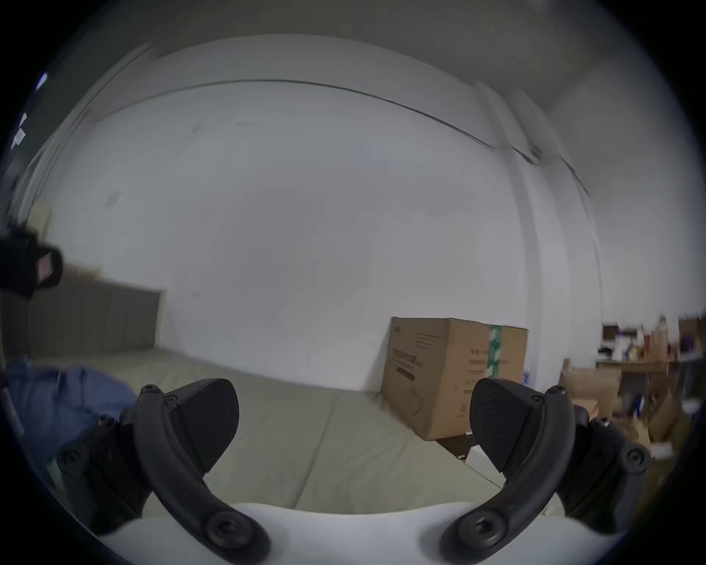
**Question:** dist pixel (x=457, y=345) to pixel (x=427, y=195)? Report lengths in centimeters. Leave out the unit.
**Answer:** 126.5

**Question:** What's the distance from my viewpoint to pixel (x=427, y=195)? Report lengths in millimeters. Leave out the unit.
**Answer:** 1529

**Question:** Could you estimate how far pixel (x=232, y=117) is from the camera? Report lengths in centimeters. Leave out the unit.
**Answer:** 128.0

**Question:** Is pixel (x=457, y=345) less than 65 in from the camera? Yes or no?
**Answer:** yes

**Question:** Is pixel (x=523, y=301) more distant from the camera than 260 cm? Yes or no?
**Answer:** no

